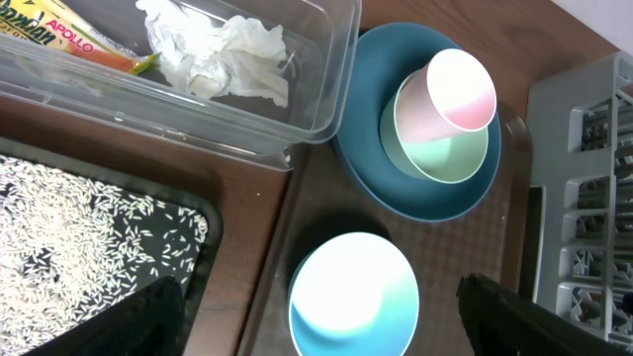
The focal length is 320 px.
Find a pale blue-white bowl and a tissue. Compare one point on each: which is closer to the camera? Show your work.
Pale blue-white bowl: at (353, 298), depth ≈ 30.8 cm
Tissue: at (223, 53), depth ≈ 27.0 cm
Depths: 27.0 < 30.8
Closer to the camera: tissue
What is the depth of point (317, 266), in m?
0.298
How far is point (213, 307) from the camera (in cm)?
26.8
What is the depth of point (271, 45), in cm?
28.6
